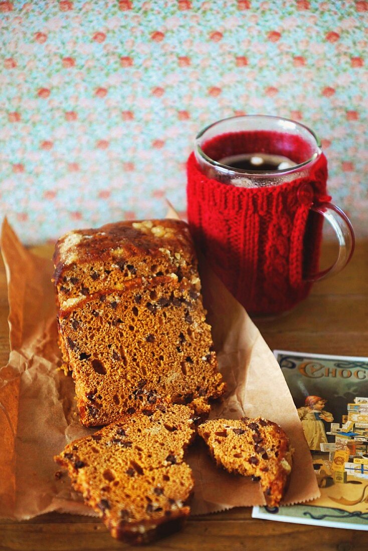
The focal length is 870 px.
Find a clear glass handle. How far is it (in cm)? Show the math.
Pixel: (341, 235)
Endpoints: (335, 273), (336, 206)
Apparent span = √((336 - 335)² + (273 - 206)²) = 67 px
Physical span ≈ 4.5 cm
Depth = focal length · physical span / apparent span = 870 · 4.5 / 67 = 58.4 cm
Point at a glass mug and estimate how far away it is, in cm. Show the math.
Pixel: (263, 209)
Endpoints: (240, 116), (290, 308)
Apparent span = √((290 - 240)² + (308 - 116)²) = 198 px
Physical span ≈ 13.8 cm
Depth = focal length · physical span / apparent span = 870 · 13.8 / 198 = 60.6 cm
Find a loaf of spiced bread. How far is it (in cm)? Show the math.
Pixel: (136, 326)
Endpoints: (130, 227), (143, 407)
Apparent span = √((143 - 130)² + (407 - 227)²) = 180 px
Physical span ≈ 11.9 cm
Depth = focal length · physical span / apparent span = 870 · 11.9 / 180 = 57.5 cm
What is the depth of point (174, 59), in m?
0.649
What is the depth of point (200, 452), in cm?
53.5
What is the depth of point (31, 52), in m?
0.645
